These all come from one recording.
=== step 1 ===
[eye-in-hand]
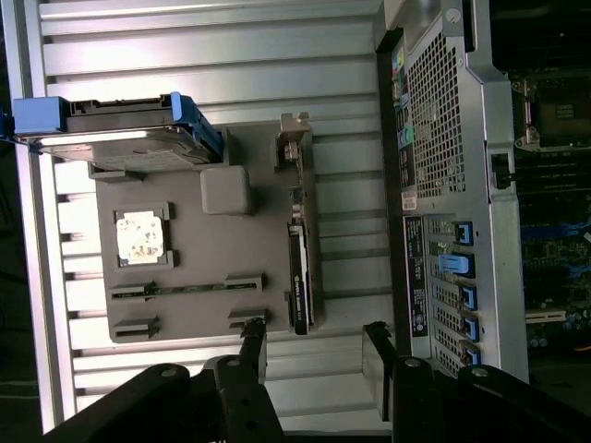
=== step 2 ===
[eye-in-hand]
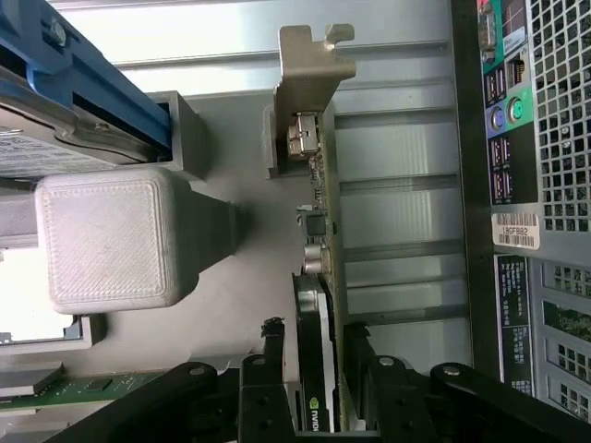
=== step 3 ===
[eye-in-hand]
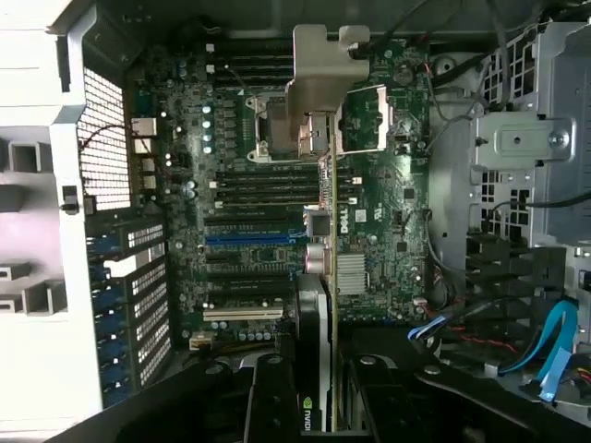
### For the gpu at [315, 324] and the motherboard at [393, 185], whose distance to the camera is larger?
motherboard

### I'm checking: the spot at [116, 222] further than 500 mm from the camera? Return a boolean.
False

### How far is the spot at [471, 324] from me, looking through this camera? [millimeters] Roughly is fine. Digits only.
353

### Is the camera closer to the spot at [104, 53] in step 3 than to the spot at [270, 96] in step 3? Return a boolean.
True

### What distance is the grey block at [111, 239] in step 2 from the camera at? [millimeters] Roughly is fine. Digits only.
70

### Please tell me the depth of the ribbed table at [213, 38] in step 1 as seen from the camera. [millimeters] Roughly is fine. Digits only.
362

